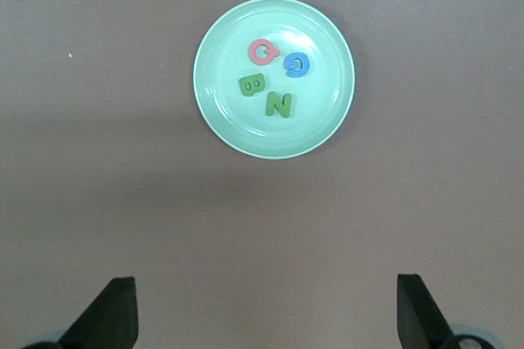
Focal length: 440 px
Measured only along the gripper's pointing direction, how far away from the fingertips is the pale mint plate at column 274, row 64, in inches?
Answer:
Roughly 16.1 inches ahead of the tips.
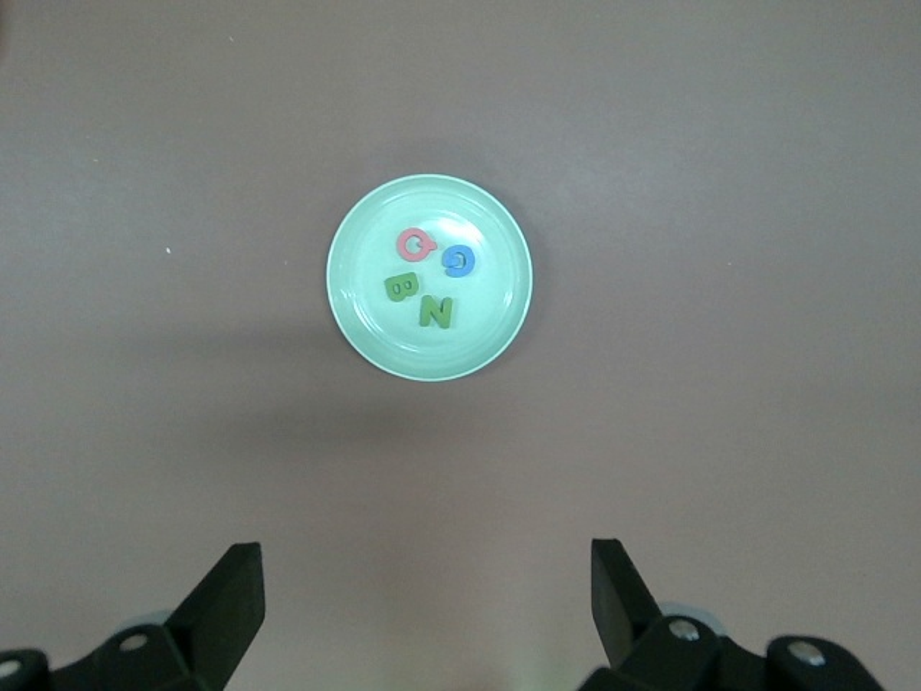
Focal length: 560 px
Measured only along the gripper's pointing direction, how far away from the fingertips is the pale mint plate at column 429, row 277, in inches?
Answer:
Roughly 16.0 inches ahead of the tips.
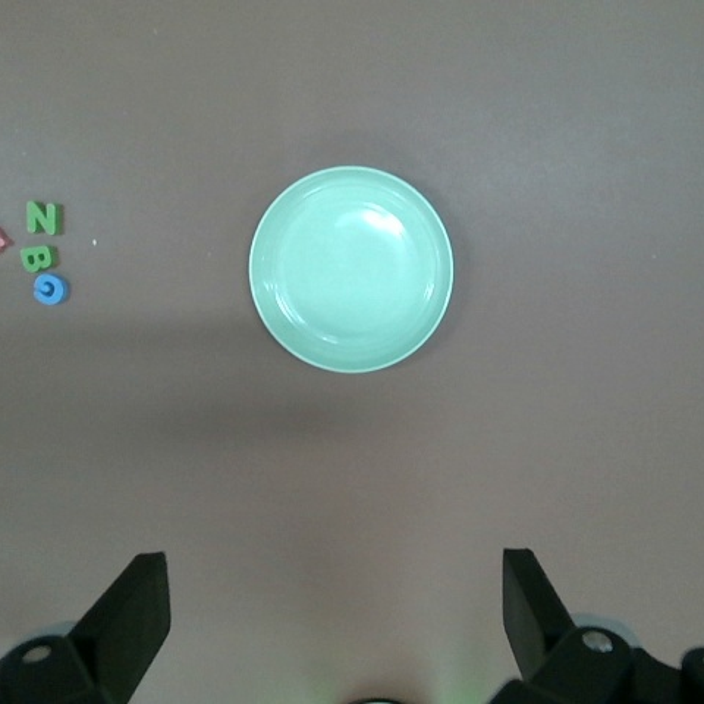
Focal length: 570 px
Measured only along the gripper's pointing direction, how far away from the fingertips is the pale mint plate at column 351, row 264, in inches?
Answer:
Roughly 16.5 inches ahead of the tips.
